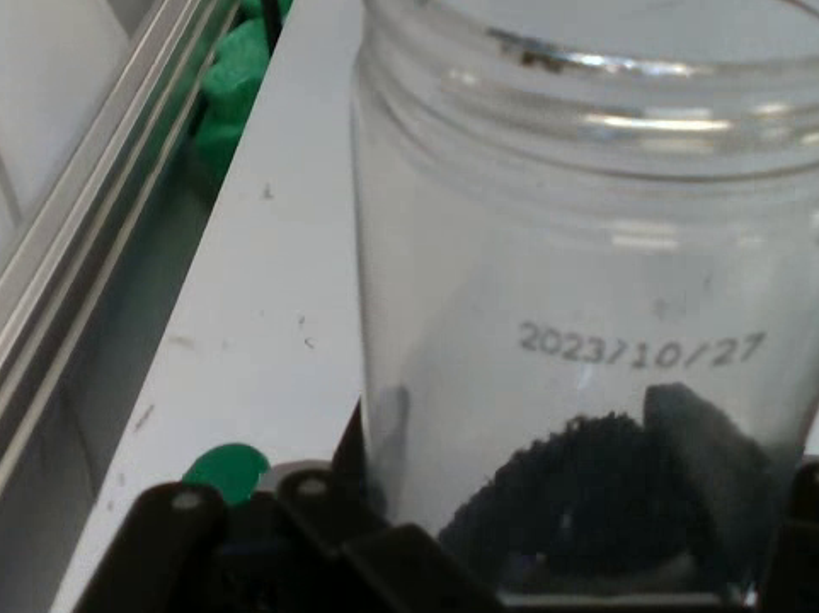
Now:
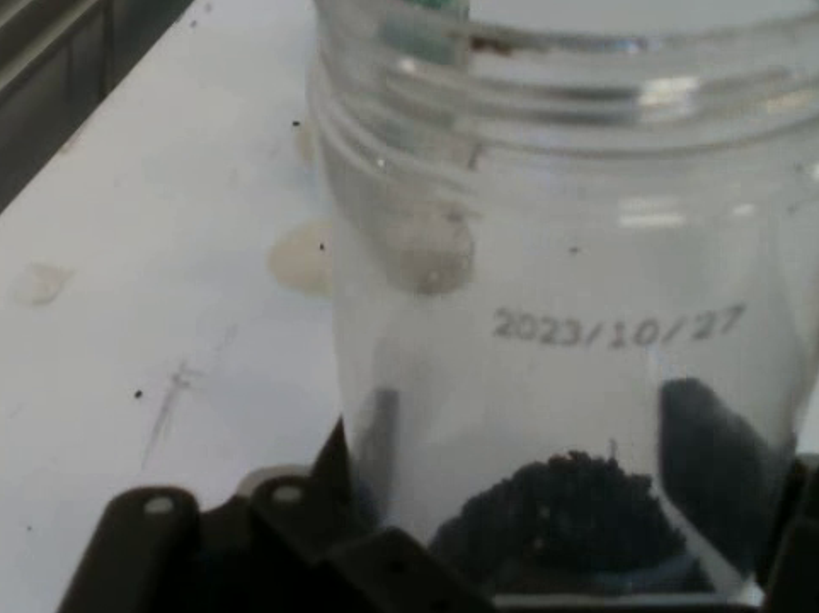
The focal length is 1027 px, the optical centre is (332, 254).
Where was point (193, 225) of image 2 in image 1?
out of view
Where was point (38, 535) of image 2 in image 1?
out of view
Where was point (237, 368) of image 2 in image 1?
out of view
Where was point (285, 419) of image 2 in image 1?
out of view
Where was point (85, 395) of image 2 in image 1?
out of view
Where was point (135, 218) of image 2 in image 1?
out of view
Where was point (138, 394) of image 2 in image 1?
out of view
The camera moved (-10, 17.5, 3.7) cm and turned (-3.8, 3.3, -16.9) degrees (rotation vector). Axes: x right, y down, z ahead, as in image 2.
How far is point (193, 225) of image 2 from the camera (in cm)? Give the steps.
Match in image 1: out of view, so can't triangulate
Depth by eye ≈ 35.2 cm
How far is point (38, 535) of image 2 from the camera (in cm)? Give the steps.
Match in image 1: out of view, so can't triangulate
Depth by eye ≈ 26.5 cm
